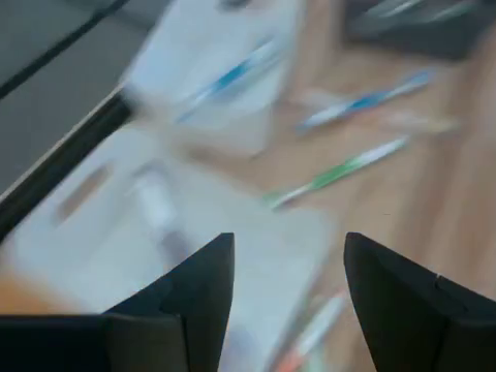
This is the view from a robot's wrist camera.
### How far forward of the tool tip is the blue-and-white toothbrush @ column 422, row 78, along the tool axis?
34.2cm

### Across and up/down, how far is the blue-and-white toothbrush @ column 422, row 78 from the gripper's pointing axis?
right: 18.5cm, then up: 4.4cm

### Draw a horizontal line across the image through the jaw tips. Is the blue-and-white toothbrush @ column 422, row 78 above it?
yes

